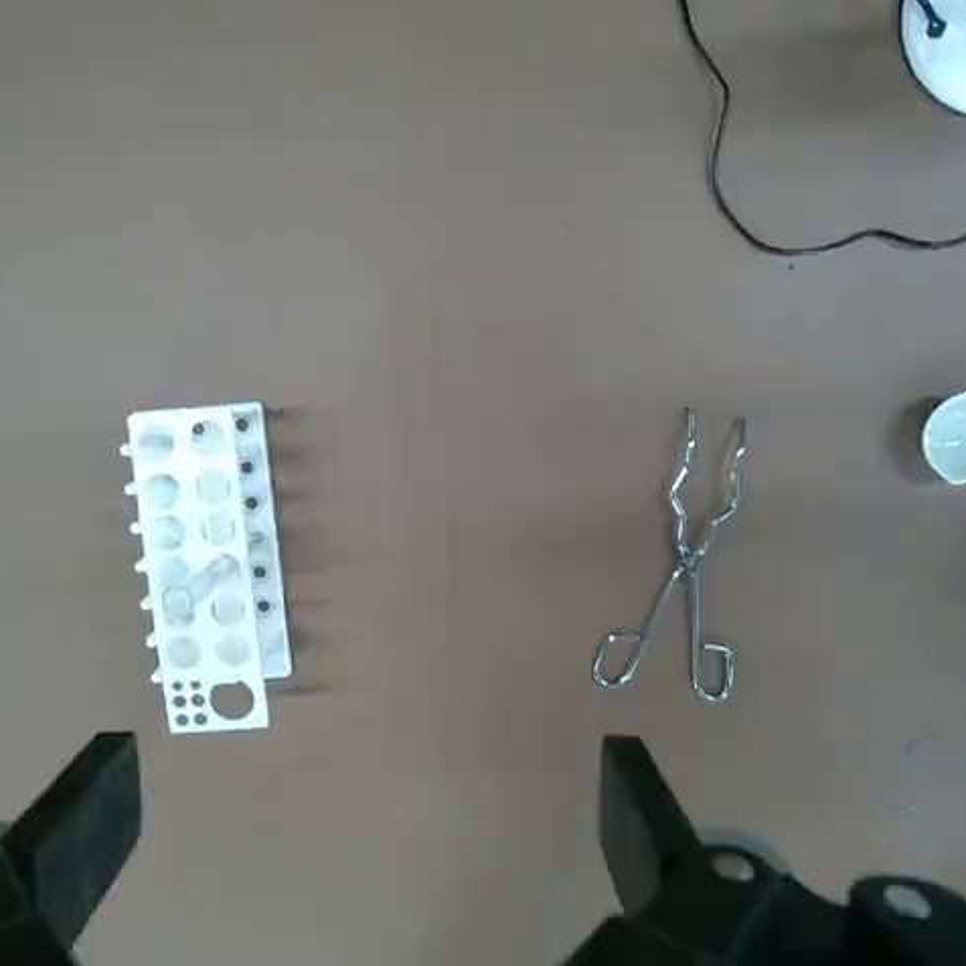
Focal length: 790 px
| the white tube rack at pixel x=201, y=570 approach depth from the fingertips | 36.6 cm. |
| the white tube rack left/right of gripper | Left. |
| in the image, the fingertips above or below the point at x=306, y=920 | Above. |
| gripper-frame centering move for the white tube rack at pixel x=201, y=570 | Left 14.2 cm, down 4.9 cm. |
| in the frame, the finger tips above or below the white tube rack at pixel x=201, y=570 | Below. |
